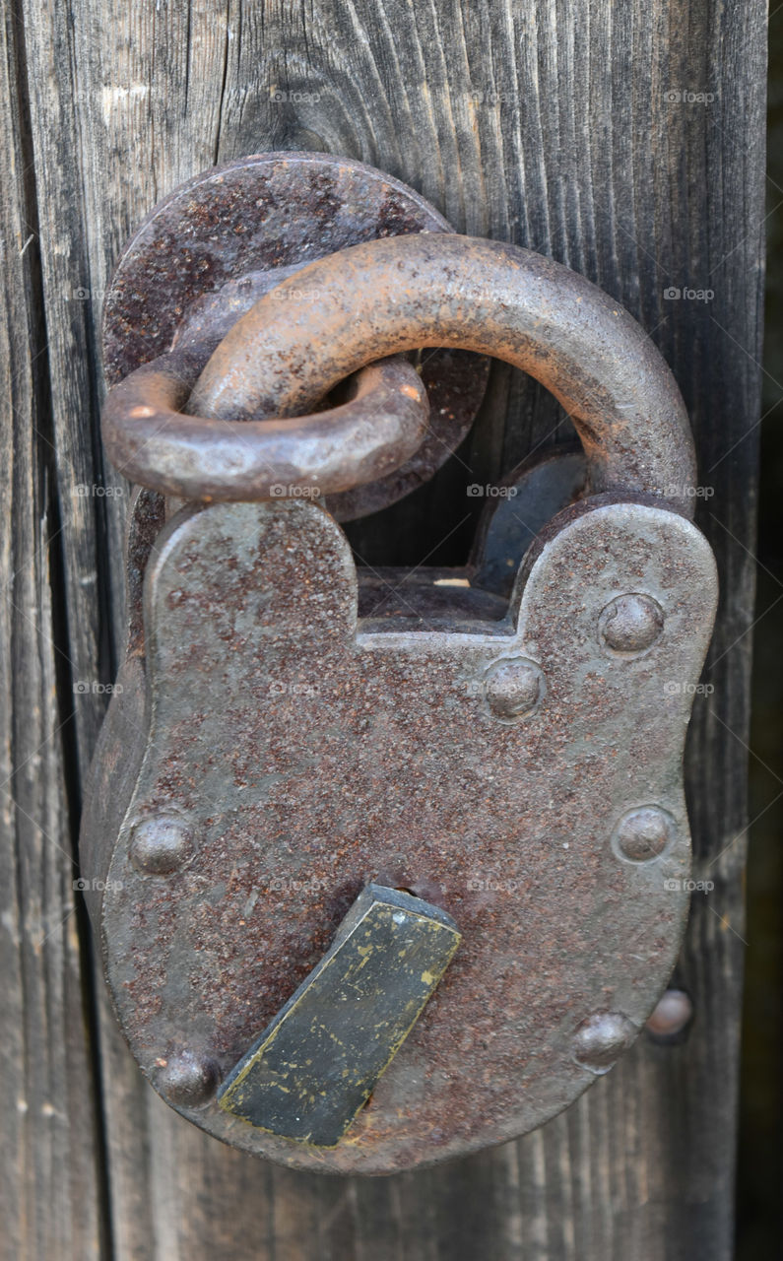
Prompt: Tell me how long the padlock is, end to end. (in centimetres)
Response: Approximately 14 centimeters

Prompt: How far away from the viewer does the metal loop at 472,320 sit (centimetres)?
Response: Approximately 19 centimeters

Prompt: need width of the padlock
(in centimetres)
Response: Approximately 8 centimeters

